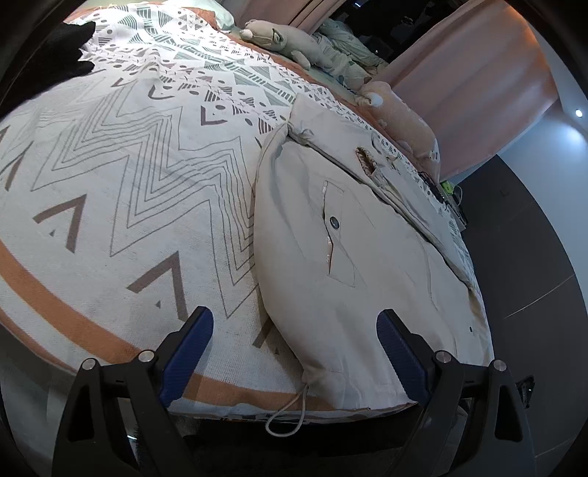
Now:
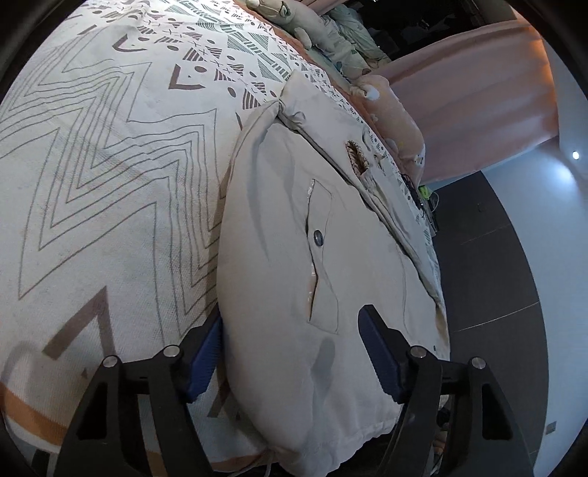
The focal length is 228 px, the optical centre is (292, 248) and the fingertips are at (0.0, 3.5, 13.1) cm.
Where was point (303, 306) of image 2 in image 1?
[323, 265]
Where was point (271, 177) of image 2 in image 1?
[289, 181]
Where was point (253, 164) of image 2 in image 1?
[272, 172]
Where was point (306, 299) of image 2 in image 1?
[325, 259]
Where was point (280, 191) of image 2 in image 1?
[298, 190]
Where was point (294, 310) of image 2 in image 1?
[316, 267]
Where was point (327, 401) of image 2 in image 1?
[353, 342]
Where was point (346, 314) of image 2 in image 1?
[364, 280]
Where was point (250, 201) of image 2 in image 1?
[273, 198]
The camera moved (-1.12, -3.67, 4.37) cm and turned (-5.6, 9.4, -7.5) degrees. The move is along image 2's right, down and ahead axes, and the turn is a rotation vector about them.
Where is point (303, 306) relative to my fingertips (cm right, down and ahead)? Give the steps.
Match in image 1: (323, 265)
Lens distortion: small
Without the rotation = (323, 265) rotated by (5.6, -9.4, 7.5) degrees = (284, 244)
Disparity in y = 244 − 306 = -62 px
Pixels from centre = 244 − 248 = -4 px
Depth = (focal length × move down − pixels from centre × move ahead) / disparity = (228 × (-3.67) − (-4) × 4.37) / (-62) = (-836.76 − (-17.48)) / (-62) = -819.28 / (-62) = 13.2 cm
Right of the camera = (x − centre x) × depth / focal length = (303 − 292) × 13.2 / 228 = 0.6 cm
Down from the camera = (y − centre y) × depth / focal length = (306 − 248) × 13.2 / 228 = 3.4 cm
Offset = (right, down, depth) − fingertips = (0.6, 3.4, 13.2) − (0.0, 3.5, 13.1) = (0.6, -0.1, 0.1) cm
If I closed now, would that point be between the fingertips? yes
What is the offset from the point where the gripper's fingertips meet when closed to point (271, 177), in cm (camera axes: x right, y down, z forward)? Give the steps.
Match in image 1: (289, 181)
Lens distortion: small
Without the rotation = (289, 181) rotated by (5.6, -9.4, 7.5) degrees = (261, 153)
Disparity in y = 153 − 177 = -24 px
Pixels from centre = 153 − 248 = -95 px
Depth = (focal length × move down − pixels from centre × move ahead) / disparity = (228 × (-3.67) − (-95) × 4.37) / (-24) = (-836.76 − (-415.15)) / (-24) = -421.61 / (-24) = 17.6 cm
Right of the camera ≈ -1.7 cm
Down from the camera ≈ -5.7 cm
Offset = (right, down, depth) − fingertips = (-1.7, -5.7, 17.6) − (0.0, 3.5, 13.1) = (-1.7, -9.2, 4.5) cm
If I closed now, would that point be between the fingertips? no
